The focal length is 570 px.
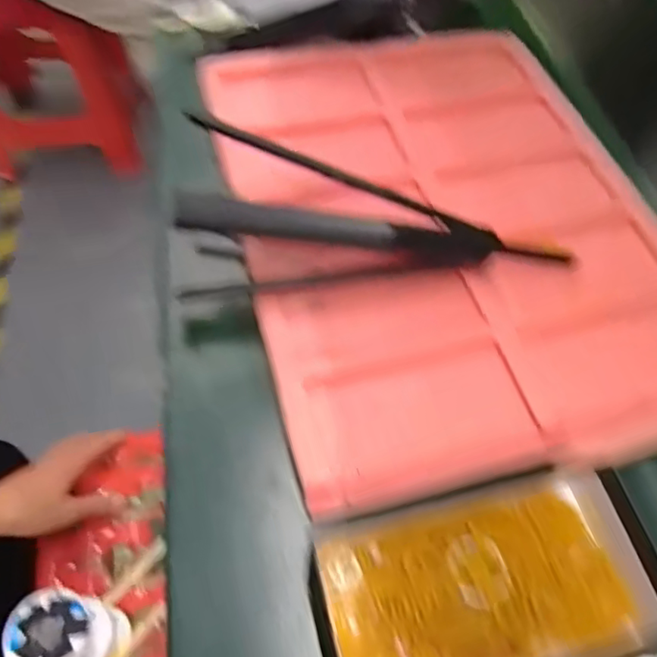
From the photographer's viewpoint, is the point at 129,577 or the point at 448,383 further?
the point at 129,577

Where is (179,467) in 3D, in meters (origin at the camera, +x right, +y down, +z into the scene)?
(-0.113, 0.107, 0.437)

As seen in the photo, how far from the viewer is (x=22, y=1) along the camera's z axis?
3.768ft

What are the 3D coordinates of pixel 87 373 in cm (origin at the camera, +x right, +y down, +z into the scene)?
(-58.1, 11.1, 140.8)

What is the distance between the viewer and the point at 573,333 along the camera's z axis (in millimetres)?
453

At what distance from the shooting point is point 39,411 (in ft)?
4.579

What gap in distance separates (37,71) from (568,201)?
5.419 ft

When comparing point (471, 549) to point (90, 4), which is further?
point (90, 4)

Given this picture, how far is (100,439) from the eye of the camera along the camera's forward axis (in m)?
0.651

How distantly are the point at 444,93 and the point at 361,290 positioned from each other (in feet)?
0.958

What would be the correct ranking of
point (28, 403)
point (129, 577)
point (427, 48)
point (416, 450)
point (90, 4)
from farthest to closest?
1. point (28, 403)
2. point (90, 4)
3. point (427, 48)
4. point (129, 577)
5. point (416, 450)

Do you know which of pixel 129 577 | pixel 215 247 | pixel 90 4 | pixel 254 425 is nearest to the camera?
pixel 254 425

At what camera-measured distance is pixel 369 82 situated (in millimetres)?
633

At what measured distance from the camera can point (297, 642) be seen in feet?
1.268

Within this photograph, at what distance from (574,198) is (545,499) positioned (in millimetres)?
294

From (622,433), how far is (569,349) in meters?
0.076

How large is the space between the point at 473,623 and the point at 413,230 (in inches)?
11.03

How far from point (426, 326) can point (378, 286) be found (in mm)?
53

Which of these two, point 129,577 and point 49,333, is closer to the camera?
point 129,577

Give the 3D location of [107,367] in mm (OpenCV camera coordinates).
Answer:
(-536, 99, 1416)

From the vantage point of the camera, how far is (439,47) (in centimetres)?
68.0

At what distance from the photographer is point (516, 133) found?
23.24 inches

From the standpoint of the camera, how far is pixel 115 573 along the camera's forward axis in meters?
0.603
